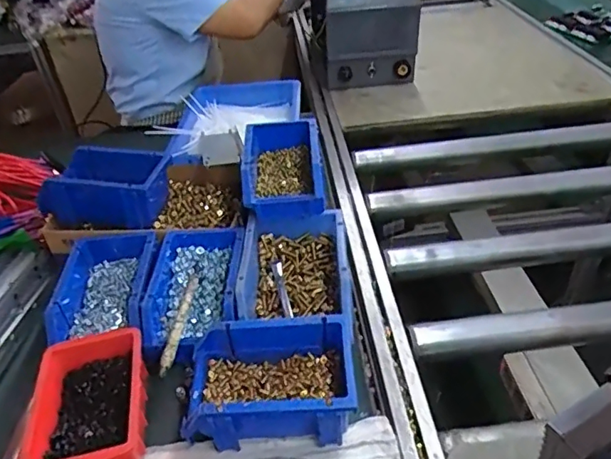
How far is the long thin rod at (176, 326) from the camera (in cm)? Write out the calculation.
Edge pixels: (196, 274), (161, 377)
True size ≈ 12.0 cm
Size in the image = √((196 − 161)² + (377 − 274)²) = 109 px
Focal length ≈ 520 px
Depth = focal length × true size ÷ size in the image = 520 × 12.0 ÷ 109 = 57.2 cm
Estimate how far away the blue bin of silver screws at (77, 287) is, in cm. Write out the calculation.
Edge pixels: (152, 231), (48, 345)
True size ≈ 18.4 cm
Size in the image = √((152 − 48)² + (345 − 231)²) = 154 px
Depth = focal length × true size ÷ size in the image = 520 × 18.4 ÷ 154 = 62.1 cm
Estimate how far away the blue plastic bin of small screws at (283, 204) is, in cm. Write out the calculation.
Edge pixels: (283, 122), (283, 217)
True size ≈ 12.8 cm
Size in the image = 217 − 122 = 95 px
Depth = focal length × true size ÷ size in the image = 520 × 12.8 ÷ 95 = 70.1 cm
